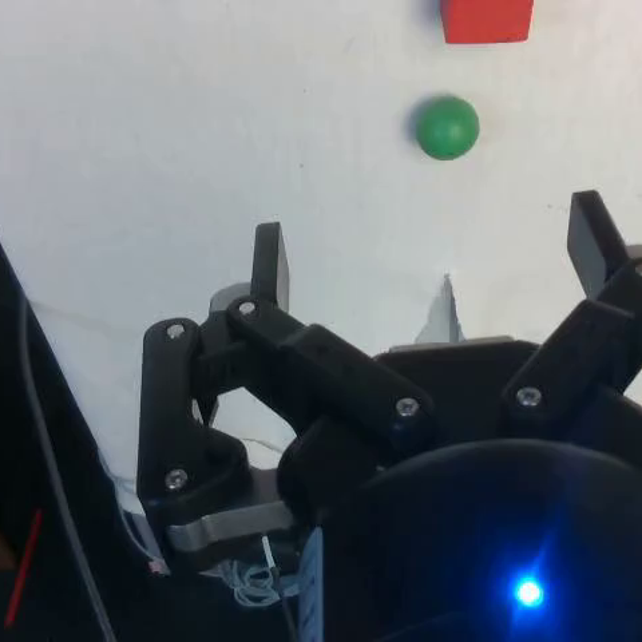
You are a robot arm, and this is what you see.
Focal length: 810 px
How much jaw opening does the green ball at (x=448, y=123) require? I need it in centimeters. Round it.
approx. 4 cm
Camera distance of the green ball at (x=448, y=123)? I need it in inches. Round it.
approx. 22 in
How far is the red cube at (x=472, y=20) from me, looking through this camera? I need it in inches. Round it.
approx. 19 in
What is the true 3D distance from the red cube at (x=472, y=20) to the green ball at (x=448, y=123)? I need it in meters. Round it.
approx. 0.08 m
